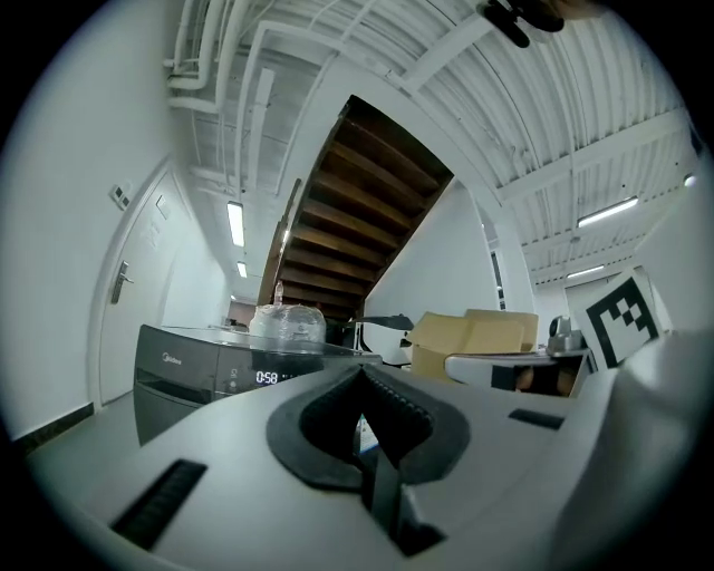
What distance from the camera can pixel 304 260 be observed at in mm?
1761

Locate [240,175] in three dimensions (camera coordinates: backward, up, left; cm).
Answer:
(-135.1, 112.5, 121.8)

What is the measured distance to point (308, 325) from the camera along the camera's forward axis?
3.899 ft

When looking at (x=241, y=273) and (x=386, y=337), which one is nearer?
(x=386, y=337)

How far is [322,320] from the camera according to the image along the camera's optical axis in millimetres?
1304

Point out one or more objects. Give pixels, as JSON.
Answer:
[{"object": "machine", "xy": [180, 374]}]

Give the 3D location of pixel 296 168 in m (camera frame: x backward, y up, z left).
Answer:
(-1.418, 1.141, 0.614)

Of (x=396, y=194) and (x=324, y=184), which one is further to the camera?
(x=396, y=194)

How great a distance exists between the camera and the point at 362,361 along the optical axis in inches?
15.34

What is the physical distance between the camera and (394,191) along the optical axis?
1.495 m

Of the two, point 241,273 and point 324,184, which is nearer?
point 324,184

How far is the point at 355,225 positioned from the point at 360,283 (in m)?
0.927

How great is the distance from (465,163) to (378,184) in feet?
2.747

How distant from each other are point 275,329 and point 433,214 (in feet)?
6.239

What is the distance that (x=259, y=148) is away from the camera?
1112 mm

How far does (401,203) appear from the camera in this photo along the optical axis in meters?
1.642

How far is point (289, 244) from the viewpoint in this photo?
154.2 cm

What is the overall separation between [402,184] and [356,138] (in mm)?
618
